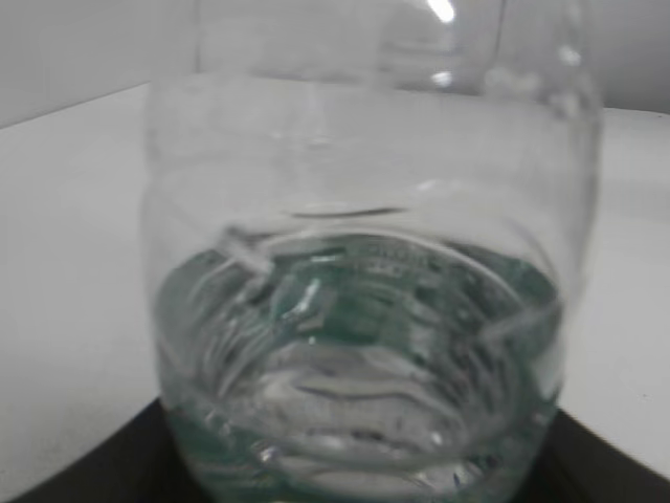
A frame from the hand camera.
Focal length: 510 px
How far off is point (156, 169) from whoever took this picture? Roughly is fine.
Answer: Around 38 centimetres.
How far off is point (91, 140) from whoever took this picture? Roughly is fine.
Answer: Around 43 centimetres.
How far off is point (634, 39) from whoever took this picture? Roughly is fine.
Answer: Around 58 centimetres.
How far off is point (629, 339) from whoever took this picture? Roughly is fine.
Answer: Around 22 centimetres.
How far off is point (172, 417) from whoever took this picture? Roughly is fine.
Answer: Around 9 centimetres.
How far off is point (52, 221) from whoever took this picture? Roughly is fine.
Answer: Around 30 centimetres.
